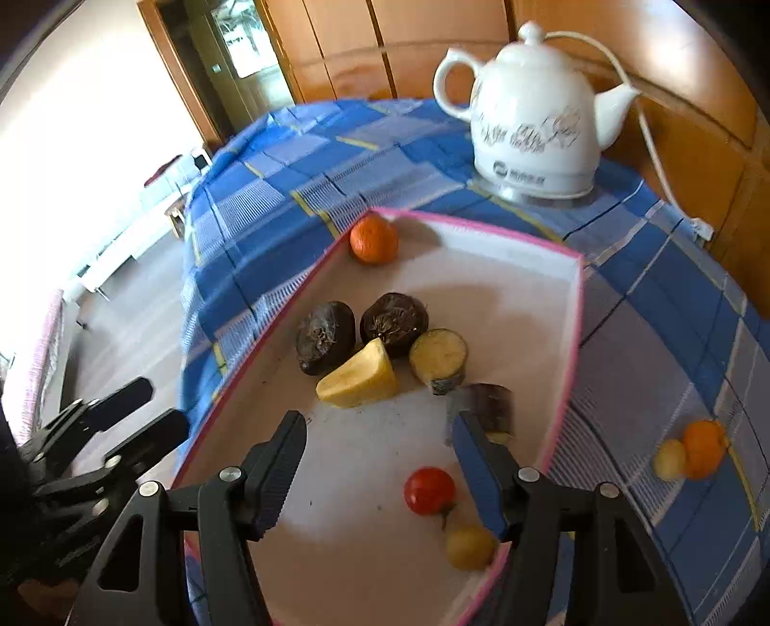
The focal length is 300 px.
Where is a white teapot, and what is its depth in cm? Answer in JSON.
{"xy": [532, 121], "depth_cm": 18.3}
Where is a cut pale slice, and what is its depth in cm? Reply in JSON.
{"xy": [438, 359], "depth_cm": 16.0}
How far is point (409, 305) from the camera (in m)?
0.185
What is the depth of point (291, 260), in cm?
27.0
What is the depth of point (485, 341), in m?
0.187
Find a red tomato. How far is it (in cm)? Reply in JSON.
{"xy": [429, 490], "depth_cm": 12.7}
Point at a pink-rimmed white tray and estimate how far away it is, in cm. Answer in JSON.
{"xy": [575, 308], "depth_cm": 15.5}
